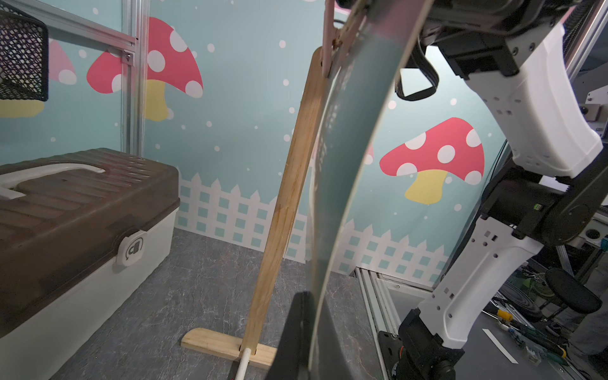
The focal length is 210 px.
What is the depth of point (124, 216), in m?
0.33
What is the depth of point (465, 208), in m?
0.63
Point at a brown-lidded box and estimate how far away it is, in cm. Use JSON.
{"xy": [82, 203], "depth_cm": 27.9}
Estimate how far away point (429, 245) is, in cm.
67.1
